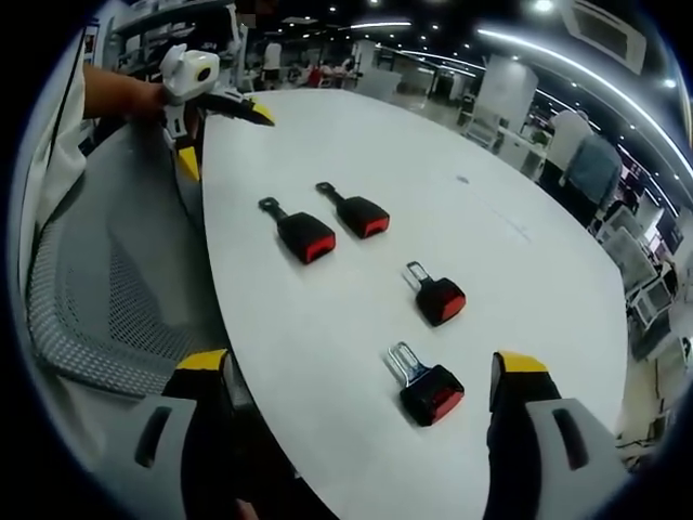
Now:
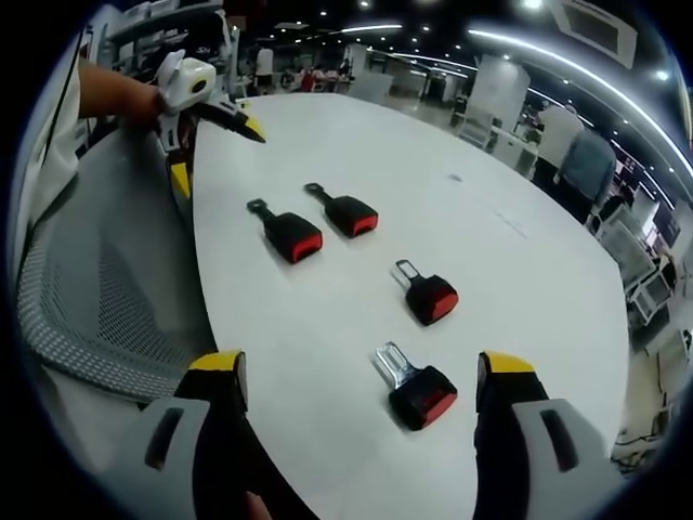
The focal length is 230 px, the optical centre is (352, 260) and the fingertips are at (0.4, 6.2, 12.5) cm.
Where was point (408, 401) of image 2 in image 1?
[418, 398]
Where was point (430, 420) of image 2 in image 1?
[439, 417]
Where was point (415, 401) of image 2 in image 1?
[425, 398]
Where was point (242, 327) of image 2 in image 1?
[255, 326]
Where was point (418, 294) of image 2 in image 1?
[428, 296]
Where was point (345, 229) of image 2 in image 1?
[357, 229]
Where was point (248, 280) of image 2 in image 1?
[261, 279]
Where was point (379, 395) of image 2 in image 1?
[390, 393]
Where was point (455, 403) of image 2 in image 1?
[462, 401]
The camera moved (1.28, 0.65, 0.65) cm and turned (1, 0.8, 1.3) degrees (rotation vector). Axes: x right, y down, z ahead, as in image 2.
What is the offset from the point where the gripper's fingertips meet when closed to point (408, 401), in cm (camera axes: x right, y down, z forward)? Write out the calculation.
Match in image 1: (418, 398)
Lens distortion: too large to triangulate
Depth by eye ≈ 17.4 cm
Right of the camera ≈ 5.0 cm
Down from the camera ≈ 12.7 cm
From the fingertips = (right, down, depth) − fingertips = (5.0, 12.7, 17.4) − (0.4, 6.2, 12.5) = (4.6, 6.5, 4.9) cm
Between the fingers? no
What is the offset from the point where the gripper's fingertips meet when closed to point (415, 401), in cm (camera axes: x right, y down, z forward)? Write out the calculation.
Match in image 1: (425, 398)
Lens distortion: too large to triangulate
Depth by eye ≈ 17.3 cm
Right of the camera ≈ 5.6 cm
Down from the camera ≈ 12.7 cm
From the fingertips = (right, down, depth) − fingertips = (5.6, 12.7, 17.3) − (0.4, 6.2, 12.5) = (5.2, 6.5, 4.8) cm
Between the fingers? no
